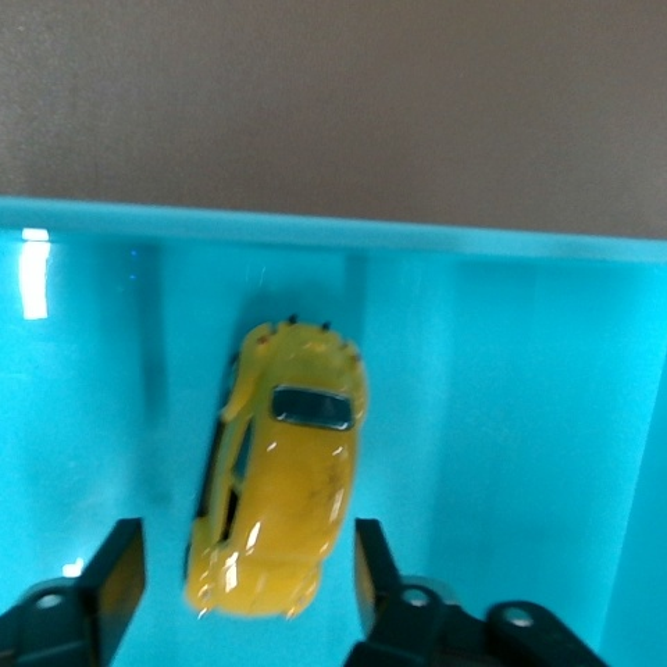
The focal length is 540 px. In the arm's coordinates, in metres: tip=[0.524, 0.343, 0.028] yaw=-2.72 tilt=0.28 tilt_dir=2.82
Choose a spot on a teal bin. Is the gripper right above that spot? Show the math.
Teal bin: at (528, 418)
Spot straight below the gripper: (248, 543)
Offset right in the image ≈ 0.120 m
Offset up in the image ≈ 0.013 m
Image right, in the arm's axes = (cos(yaw), sin(yaw)) = (cos(-2.72), sin(-2.72)) = (-0.912, -0.409)
Image up, in the arm's axes = (-sin(yaw), cos(yaw)) = (0.409, -0.912)
Move = offset right × image right + offset up × image up = 0.120 × (-0.912, -0.409) + 0.013 × (0.409, -0.912) = (-0.104, -0.061) m
Goal = tip + move = (0.524, 0.343) + (-0.104, -0.061) = (0.420, 0.282) m
Length of the move = √((-0.104)² + (-0.061)²) = 0.121 m
Lined up (within 0.02 m)? 0.121 ≥ 0.02, so no
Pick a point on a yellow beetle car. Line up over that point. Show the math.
Yellow beetle car: at (281, 474)
Spot straight below the gripper: (248, 543)
Offset right in the image ≈ 0.011 m
Offset up in the image ≈ 0.024 m
Image right, in the arm's axes = (cos(yaw), sin(yaw)) = (cos(-2.72), sin(-2.72)) = (-0.912, -0.409)
Image up, in the arm's axes = (-sin(yaw), cos(yaw)) = (0.409, -0.912)
Move = offset right × image right + offset up × image up = 0.011 × (-0.912, -0.409) + 0.024 × (0.409, -0.912) = (0.000, -0.026) m
Goal = tip + move = (0.524, 0.343) + (0.000, -0.026) = (0.524, 0.317) m
Length of the move = √(0.000² + (-0.026)²) = 0.026 m
Already lined up (within 0.02 m)? 0.026 ≥ 0.02, so no
